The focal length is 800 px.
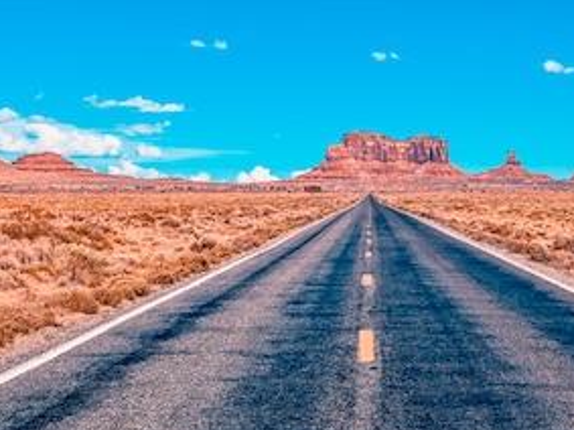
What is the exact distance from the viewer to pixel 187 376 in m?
7.58

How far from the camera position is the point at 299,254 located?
23.3m

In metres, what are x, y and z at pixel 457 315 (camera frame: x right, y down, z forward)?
(2.41, 1.42, 11.09)

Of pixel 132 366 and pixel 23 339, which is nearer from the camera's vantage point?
pixel 132 366

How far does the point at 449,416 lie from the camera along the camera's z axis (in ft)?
19.3

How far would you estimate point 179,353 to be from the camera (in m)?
8.72

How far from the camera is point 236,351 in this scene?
28.7 ft

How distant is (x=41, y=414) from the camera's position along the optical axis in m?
6.32

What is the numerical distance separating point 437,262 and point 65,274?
887 centimetres

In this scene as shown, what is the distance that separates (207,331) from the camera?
1014 centimetres

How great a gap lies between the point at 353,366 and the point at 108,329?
406 centimetres

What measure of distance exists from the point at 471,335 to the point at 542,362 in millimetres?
1668

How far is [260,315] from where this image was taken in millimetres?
11444

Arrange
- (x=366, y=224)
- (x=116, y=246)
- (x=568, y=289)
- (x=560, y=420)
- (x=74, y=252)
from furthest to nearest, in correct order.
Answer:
(x=366, y=224)
(x=116, y=246)
(x=74, y=252)
(x=568, y=289)
(x=560, y=420)

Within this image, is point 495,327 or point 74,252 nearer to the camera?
point 495,327

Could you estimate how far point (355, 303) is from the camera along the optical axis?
12561 millimetres

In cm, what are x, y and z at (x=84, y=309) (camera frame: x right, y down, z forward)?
(-306, 144, 1253)

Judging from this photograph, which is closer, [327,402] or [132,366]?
[327,402]

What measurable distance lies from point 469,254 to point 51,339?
15063 mm

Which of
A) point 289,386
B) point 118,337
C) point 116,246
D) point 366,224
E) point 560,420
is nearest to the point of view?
point 560,420

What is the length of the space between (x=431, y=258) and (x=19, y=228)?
54.3 feet

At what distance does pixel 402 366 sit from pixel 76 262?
1431cm

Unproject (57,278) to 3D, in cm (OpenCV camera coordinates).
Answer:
(-504, 142, 1830)
